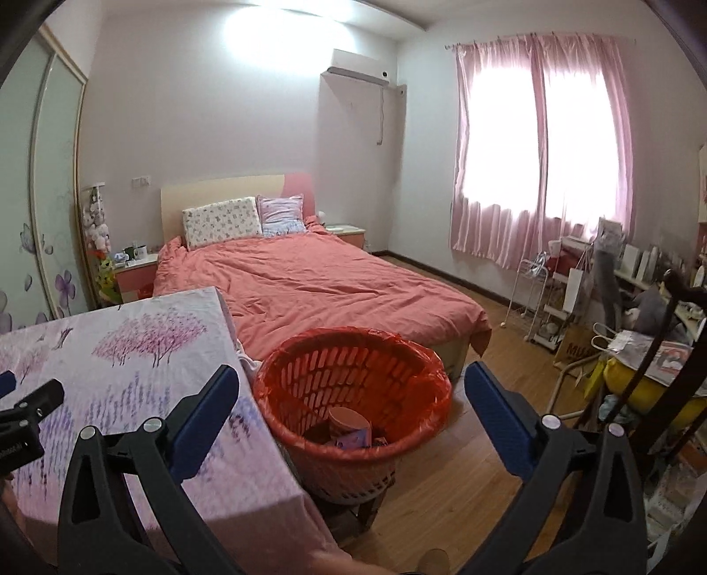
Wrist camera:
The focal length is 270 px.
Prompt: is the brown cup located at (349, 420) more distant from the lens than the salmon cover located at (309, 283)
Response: No

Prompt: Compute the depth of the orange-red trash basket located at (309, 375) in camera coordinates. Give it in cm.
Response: About 48.7 cm from the camera.

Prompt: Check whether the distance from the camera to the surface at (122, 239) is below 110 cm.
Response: No

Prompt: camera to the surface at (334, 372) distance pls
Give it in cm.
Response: About 51.3 cm from the camera.

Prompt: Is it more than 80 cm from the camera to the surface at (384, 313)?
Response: Yes

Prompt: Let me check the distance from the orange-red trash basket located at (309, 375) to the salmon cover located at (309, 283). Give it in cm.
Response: Roughly 91.0 cm.

